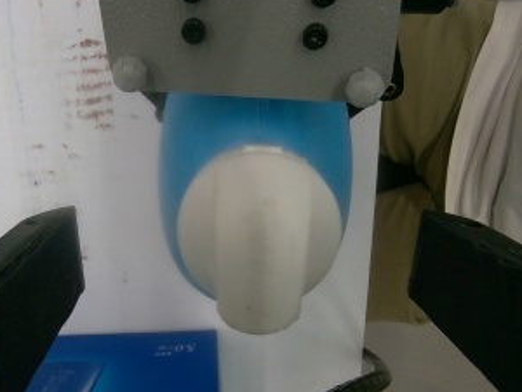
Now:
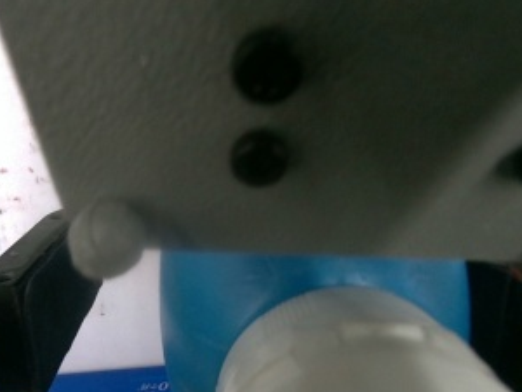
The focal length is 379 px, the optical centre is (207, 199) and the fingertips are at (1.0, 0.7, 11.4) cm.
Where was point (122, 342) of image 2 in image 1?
[140, 309]
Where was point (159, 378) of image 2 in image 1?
[174, 341]
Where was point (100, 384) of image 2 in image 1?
[122, 344]
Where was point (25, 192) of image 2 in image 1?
[59, 166]
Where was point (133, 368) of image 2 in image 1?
[150, 332]
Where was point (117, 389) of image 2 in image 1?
[137, 349]
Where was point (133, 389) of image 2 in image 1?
[151, 349]
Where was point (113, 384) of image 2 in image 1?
[134, 344]
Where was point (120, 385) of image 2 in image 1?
[140, 346]
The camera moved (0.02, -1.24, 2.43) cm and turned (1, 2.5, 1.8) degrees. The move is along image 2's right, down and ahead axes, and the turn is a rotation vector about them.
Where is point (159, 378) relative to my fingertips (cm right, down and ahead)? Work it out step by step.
Match in image 1: (174, 341)
Lens distortion: small
Without the rotation = (174, 341) rotated by (-1, -2.5, -1.8) degrees = (162, 351)
Shift in y = 351 - 378 = -27 px
Pixels from centre = 351 - 199 = 152 px
Depth = (focal length * move down - pixels from centre * move ahead) / shift = (379 * (-1.24) - 152 * 2.43) / (-27) = (-469.96 - 369.36) / (-27) = -839.32 / (-27) = 31.1 cm
Right of the camera = (x - centre x) * depth / focal length = (159 - 207) * 31.1 / 379 = -3.9 cm
Down from the camera = (y - centre y) * depth / focal length = (378 - 199) * 31.1 / 379 = 14.7 cm
Offset = (right, down, depth) - fingertips = (-3.9, 14.7, 31.1) - (1.0, 0.7, 11.4) = (-4.9, 14.0, 19.7) cm
Is that point where the fingertips would close? no
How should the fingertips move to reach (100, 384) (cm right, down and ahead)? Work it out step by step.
Match in image 1: (122, 344)
Lens distortion: small
Without the rotation = (122, 344) rotated by (-1, -2.5, -1.8) degrees = (109, 356)
Shift in y = 356 - 384 = -28 px
Pixels from centre = 356 - 199 = 157 px
Depth = (focal length * move down - pixels from centre * move ahead) / shift = (379 * (-1.24) - 157 * 2.43) / (-28) = (-469.96 - 381.51) / (-28) = -851.47 / (-28) = 30.4 cm
Right of the camera = (x - centre x) * depth / focal length = (100 - 207) * 30.4 / 379 = -8.6 cm
Down from the camera = (y - centre y) * depth / focal length = (384 - 199) * 30.4 / 379 = 14.8 cm
Offset = (right, down, depth) - fingertips = (-8.6, 14.8, 30.4) - (1.0, 0.7, 11.4) = (-9.6, 14.1, 19.0) cm
Is that point where the fingertips would close? no
